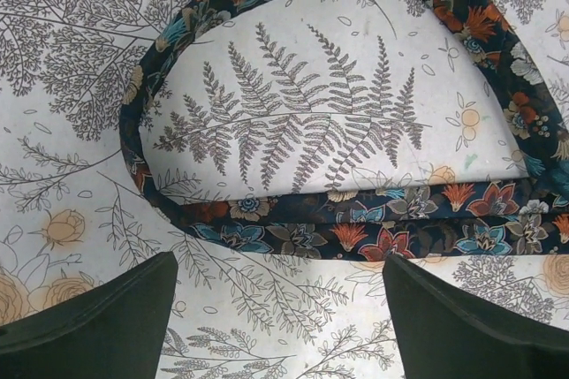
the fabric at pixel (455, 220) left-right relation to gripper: right
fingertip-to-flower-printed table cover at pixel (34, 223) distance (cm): 13.8
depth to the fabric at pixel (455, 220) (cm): 23.8
